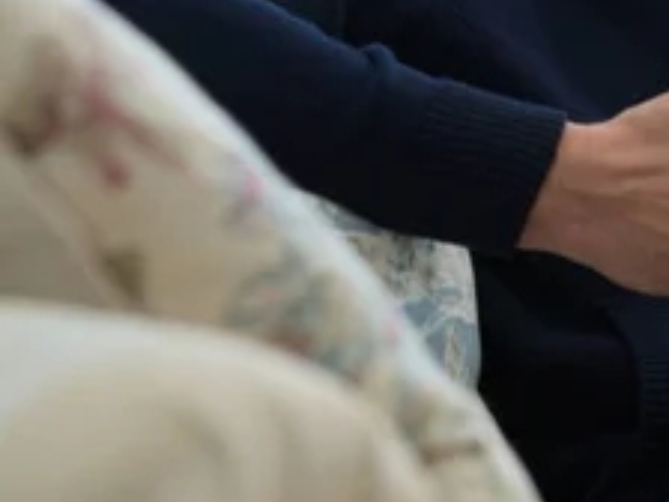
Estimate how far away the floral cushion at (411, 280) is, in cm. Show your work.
Edge pixels: (328, 202), (471, 389)
True size ≈ 12.1 cm
Size in pixels = √((471 − 328)² + (389 − 202)²) = 235 px
Focal length ≈ 3900 px
Distance = focal length × true size ÷ size in pixels = 3900 × 12.1 ÷ 235 = 200.8 cm
